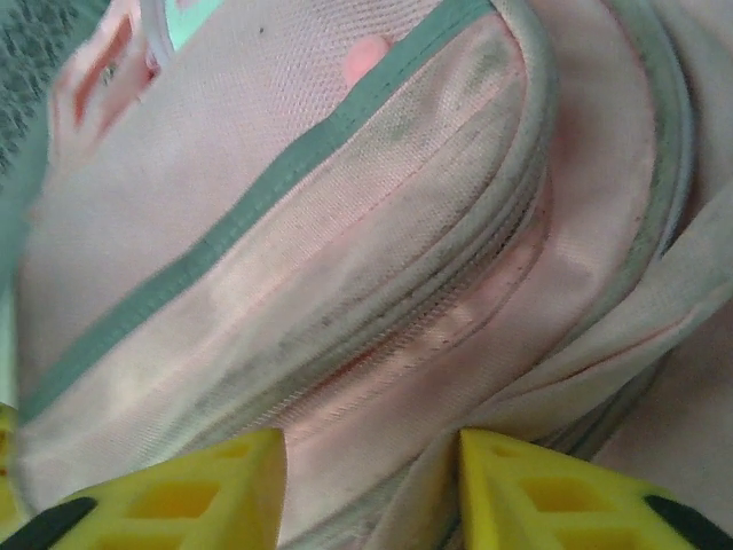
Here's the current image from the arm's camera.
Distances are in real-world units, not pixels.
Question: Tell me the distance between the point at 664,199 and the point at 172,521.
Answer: Estimated: 11.3 centimetres.

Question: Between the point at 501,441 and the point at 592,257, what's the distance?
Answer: My estimate is 4.9 centimetres.

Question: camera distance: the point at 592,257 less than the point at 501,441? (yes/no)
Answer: no

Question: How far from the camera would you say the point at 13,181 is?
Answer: Its depth is about 62.4 centimetres.

